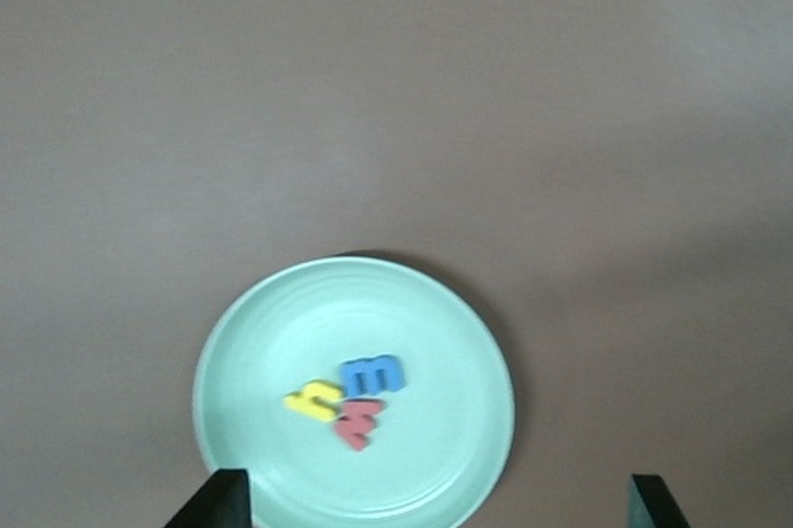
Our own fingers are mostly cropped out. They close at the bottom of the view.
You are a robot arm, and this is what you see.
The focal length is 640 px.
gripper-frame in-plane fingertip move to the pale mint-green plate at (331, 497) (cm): left: 9 and down: 12
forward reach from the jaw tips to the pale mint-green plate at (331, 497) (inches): 10
